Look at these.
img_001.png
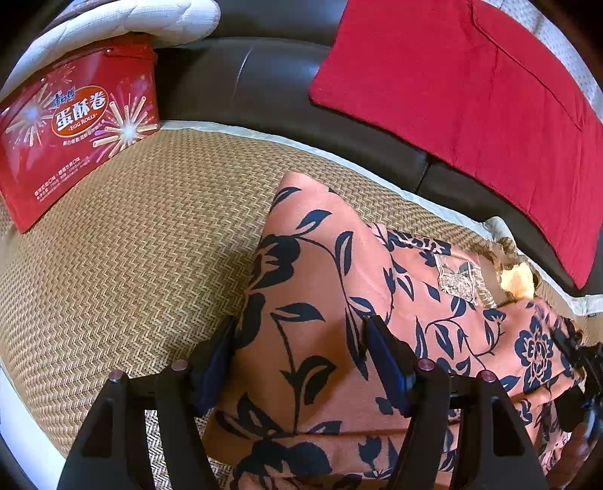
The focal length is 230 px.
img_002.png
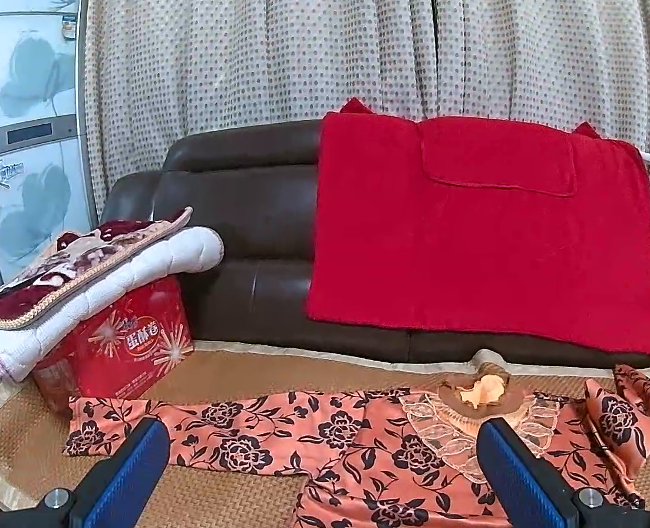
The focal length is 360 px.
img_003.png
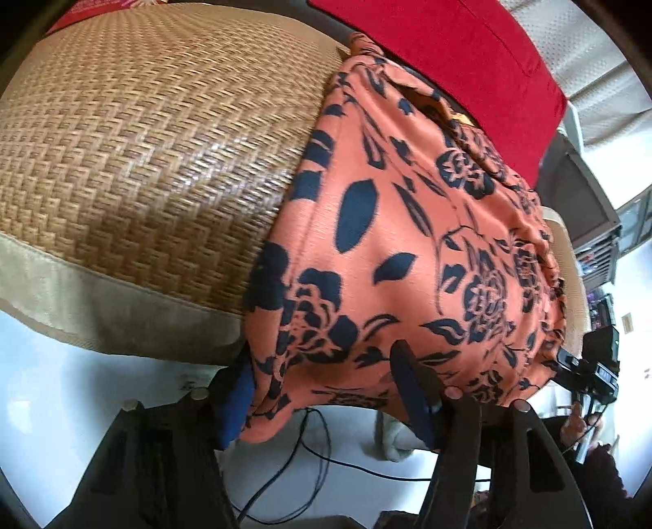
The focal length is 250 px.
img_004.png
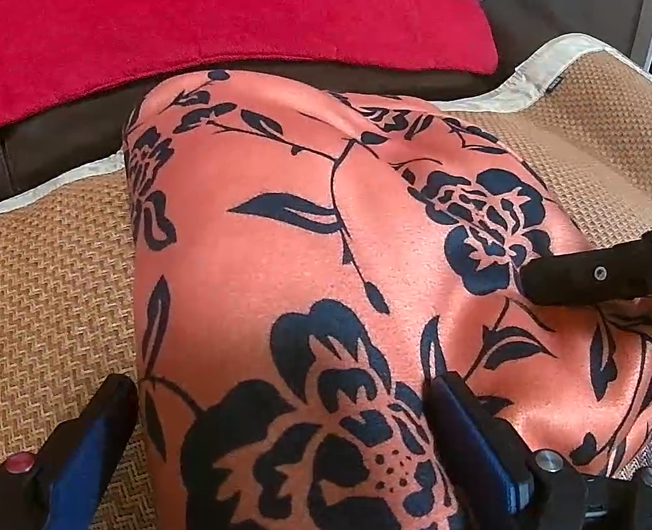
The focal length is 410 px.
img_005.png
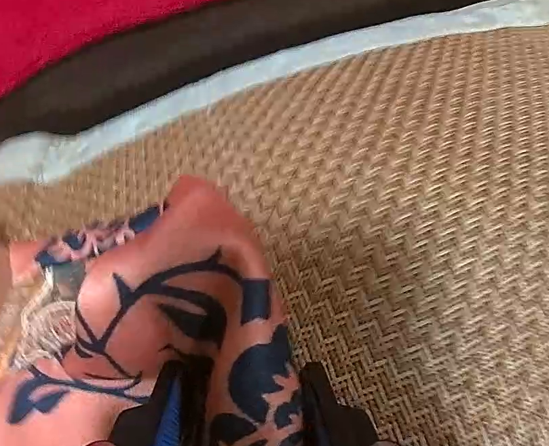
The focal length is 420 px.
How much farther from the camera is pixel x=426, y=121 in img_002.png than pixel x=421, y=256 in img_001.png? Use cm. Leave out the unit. 62.3
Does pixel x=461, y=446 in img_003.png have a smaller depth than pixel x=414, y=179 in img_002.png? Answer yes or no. Yes
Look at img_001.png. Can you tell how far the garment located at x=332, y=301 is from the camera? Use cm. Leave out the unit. 10.7
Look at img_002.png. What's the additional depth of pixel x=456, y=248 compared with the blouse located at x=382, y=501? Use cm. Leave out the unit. 37.3
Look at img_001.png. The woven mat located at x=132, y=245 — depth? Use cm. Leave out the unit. 16.1
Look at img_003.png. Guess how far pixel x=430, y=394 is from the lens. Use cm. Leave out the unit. 7.6
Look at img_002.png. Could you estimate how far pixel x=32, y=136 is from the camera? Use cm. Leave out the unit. 85.6
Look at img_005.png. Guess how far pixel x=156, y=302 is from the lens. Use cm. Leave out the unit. 11.4
